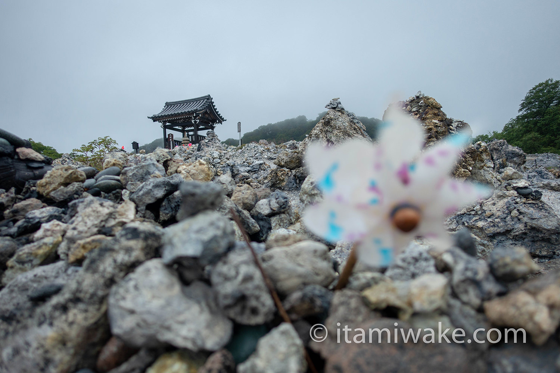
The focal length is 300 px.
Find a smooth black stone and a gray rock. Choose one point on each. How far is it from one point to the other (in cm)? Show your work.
Smooth black stone: pixel (44, 292), depth ≈ 46.0 cm
Gray rock: pixel (165, 311), depth ≈ 37.8 cm
Gap across the image ≈ 22.0 cm
Depth gap = 46.0 - 37.8 = 8.2 cm
Distance = sqrt(gap across the image^2 + depth gap^2) = sqrt(22.0^2 + 8.2^2) = 23.5 cm
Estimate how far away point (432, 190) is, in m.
0.339
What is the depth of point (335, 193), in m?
0.353
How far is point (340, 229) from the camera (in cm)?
34.6
